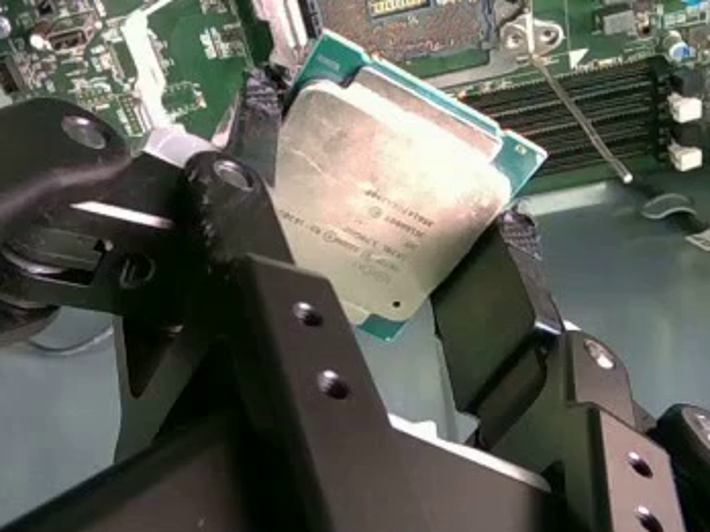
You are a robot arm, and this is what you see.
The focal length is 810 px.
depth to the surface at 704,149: 30.2 centimetres
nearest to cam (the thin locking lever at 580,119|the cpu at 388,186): the cpu
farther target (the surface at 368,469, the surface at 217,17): the surface at 217,17
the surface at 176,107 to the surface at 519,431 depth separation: 17.3 centimetres
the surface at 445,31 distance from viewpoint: 27.0 centimetres
